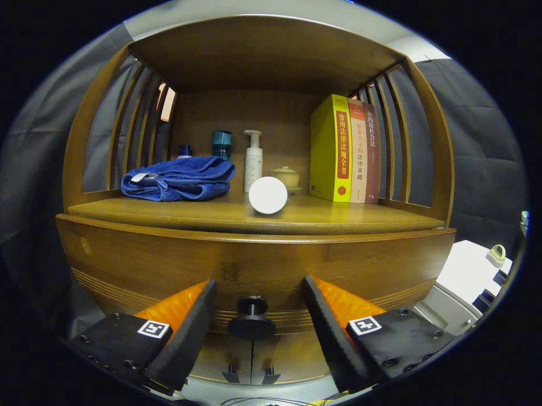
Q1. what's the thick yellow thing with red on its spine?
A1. It's a thick book with Chinese writing on the spine.

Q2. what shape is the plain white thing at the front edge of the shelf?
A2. round, like a ball

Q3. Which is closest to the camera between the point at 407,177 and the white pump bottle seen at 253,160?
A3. The point at 407,177

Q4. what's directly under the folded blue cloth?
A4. the wooden shelf

